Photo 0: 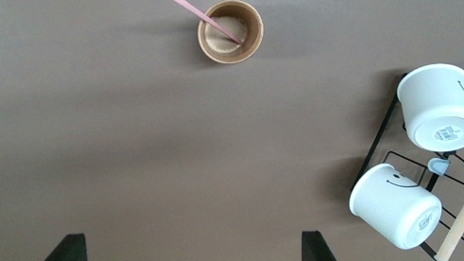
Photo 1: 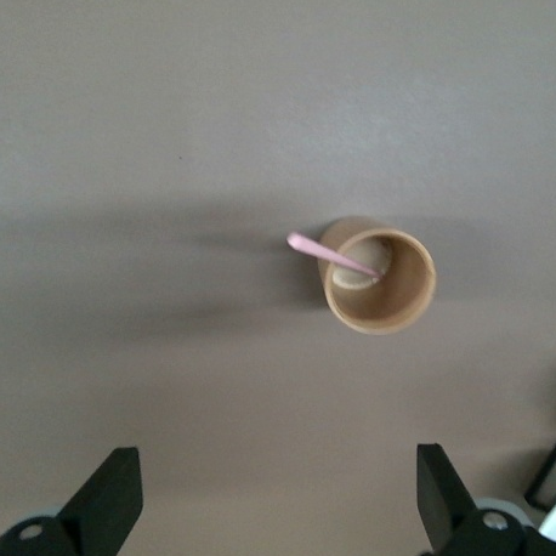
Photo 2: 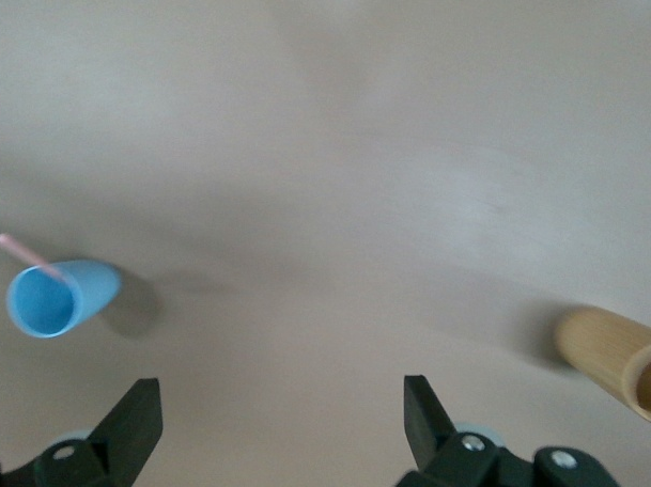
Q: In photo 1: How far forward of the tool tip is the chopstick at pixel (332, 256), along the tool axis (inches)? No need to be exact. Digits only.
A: 7
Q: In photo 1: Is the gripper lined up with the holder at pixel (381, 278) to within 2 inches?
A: no
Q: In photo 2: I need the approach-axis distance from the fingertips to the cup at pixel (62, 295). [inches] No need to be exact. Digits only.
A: 13
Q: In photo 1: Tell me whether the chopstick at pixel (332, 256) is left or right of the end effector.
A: right
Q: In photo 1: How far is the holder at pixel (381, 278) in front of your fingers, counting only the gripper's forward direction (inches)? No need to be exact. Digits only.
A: 11
